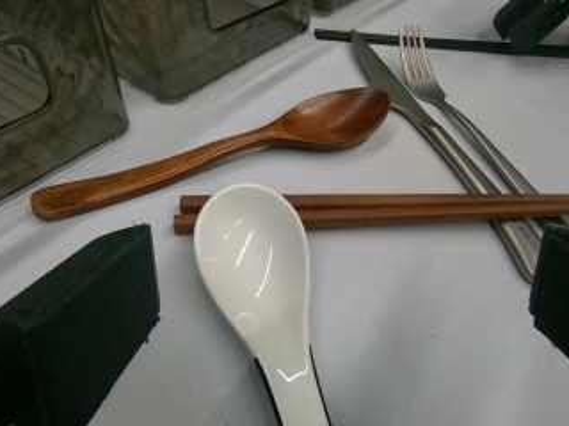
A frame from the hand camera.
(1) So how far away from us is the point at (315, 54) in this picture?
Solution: Maybe 28 cm.
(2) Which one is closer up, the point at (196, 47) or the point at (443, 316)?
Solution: It's the point at (443, 316).
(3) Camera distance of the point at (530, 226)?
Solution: Depth: 18 cm.
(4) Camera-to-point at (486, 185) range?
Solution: Depth: 20 cm.
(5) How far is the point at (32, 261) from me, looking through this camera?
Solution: Somewhere near 16 cm.
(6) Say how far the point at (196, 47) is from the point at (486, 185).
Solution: Roughly 18 cm in a straight line.
